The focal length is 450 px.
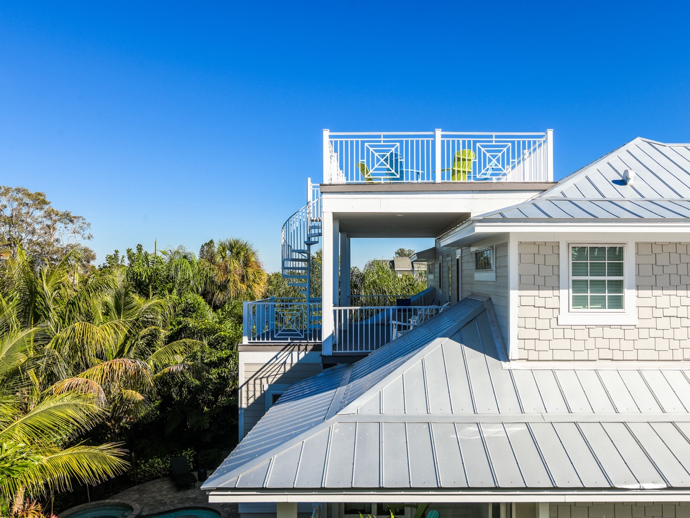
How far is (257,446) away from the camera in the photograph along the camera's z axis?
591cm

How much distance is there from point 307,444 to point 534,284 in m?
3.80

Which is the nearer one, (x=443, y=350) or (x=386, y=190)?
(x=443, y=350)

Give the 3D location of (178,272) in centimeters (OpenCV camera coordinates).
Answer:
(-717, 59, 2032)

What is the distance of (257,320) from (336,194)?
13.1ft

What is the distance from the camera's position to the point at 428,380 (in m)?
6.38

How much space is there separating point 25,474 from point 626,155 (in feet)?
36.5

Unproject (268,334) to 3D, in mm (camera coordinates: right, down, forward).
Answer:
(-1978, 1983, 12097)

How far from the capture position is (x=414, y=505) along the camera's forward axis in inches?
344

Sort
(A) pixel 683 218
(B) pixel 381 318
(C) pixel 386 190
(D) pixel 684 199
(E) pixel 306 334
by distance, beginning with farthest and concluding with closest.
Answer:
(B) pixel 381 318 > (E) pixel 306 334 > (C) pixel 386 190 > (D) pixel 684 199 > (A) pixel 683 218

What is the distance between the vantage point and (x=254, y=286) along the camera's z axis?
27990mm

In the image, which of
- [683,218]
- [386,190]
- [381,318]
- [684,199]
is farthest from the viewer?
[381,318]

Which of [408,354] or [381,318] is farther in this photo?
[381,318]

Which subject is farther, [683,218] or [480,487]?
[683,218]

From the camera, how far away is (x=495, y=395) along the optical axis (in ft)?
19.5

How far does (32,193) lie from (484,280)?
37624 mm

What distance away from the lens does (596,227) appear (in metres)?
5.98

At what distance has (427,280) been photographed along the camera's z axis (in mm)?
20518

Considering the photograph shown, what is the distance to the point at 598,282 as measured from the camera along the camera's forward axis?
633 cm

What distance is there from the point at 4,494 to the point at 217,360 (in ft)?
28.6

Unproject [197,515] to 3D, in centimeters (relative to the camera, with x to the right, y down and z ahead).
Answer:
(-355, 621, 1119)

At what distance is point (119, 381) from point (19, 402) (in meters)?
3.47

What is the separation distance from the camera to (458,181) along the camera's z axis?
9926 mm
